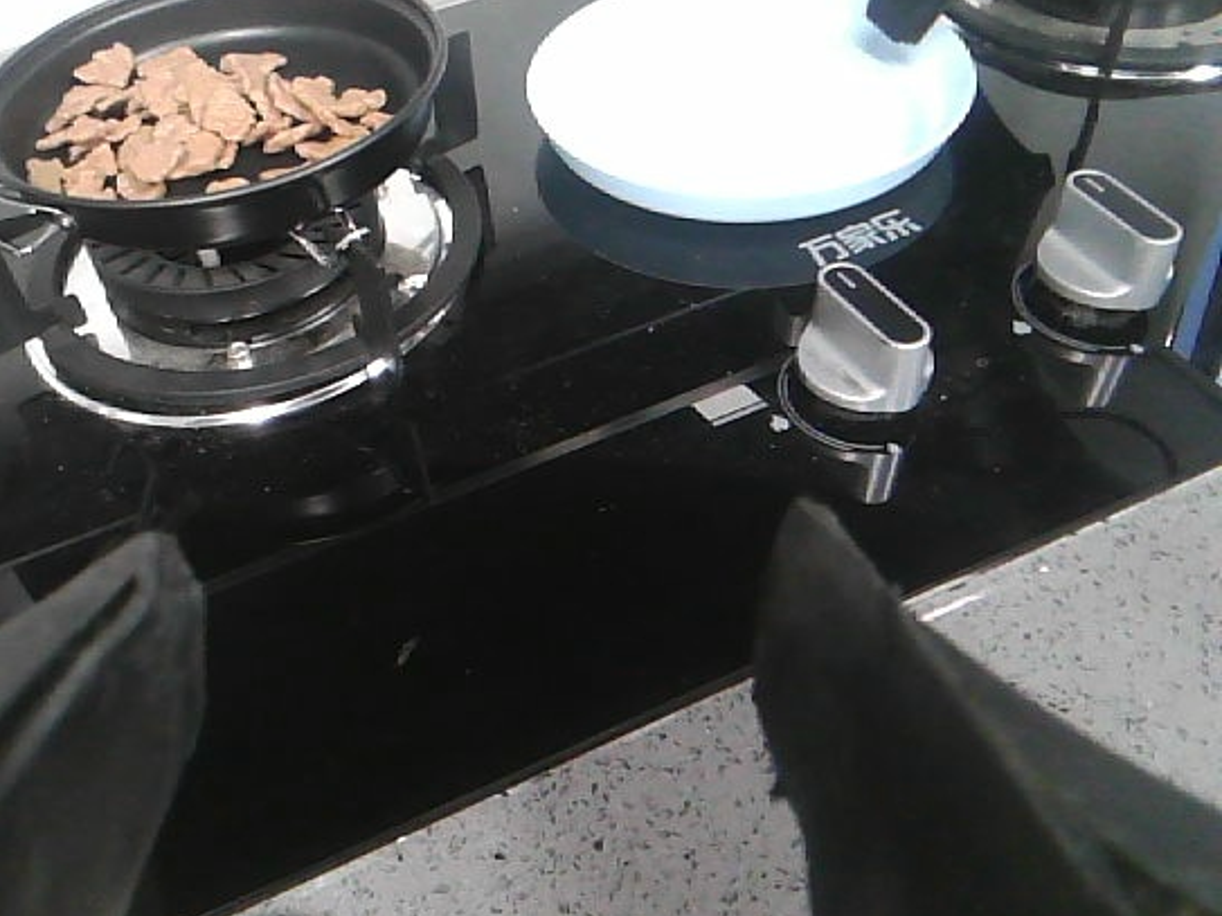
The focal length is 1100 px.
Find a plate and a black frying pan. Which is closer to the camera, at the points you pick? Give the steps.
Plate: at (714, 95), depth ~ 48.7 cm
Black frying pan: at (349, 28), depth ~ 43.6 cm
Comparison: 43.6 < 48.7
Answer: black frying pan
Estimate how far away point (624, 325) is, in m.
0.40
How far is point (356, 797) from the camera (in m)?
0.28
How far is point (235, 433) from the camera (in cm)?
37.9
